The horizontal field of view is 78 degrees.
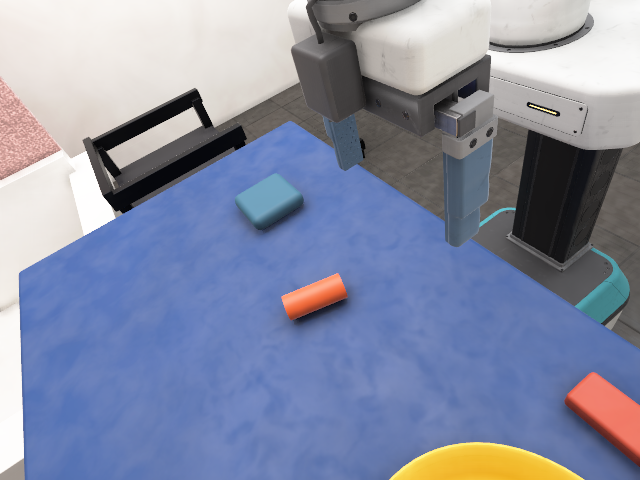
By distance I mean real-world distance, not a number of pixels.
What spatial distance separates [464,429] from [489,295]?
14.2cm

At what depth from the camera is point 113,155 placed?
245.2cm

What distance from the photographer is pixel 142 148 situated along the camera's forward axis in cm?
252.4

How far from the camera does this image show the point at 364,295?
453 millimetres

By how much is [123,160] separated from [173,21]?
88.9 cm

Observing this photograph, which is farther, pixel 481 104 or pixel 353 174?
pixel 353 174

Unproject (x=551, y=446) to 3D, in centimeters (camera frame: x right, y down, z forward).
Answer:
(18.5, 16.5, 31.3)

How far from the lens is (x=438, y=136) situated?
2032mm

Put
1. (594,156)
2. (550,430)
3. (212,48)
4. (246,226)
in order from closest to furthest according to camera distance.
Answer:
(550,430)
(246,226)
(594,156)
(212,48)

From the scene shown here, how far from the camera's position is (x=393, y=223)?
51.9 cm

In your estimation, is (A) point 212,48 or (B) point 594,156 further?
(A) point 212,48

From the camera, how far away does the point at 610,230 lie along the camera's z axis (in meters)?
1.413

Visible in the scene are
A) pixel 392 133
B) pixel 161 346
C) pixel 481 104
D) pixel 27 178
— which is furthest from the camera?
pixel 392 133

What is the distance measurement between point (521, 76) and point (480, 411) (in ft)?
1.447

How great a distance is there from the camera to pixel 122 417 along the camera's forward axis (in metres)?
0.422

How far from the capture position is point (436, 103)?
0.187m

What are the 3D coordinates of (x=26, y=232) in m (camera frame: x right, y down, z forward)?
(-1.107, -0.028, 1.478)

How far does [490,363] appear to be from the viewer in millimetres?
368

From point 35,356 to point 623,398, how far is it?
0.645 m

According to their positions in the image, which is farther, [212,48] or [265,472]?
[212,48]

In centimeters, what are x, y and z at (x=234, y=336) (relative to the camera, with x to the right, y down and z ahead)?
(-10.0, 11.3, 45.8)

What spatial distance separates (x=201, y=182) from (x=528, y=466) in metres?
0.614

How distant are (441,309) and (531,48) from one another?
41.0cm
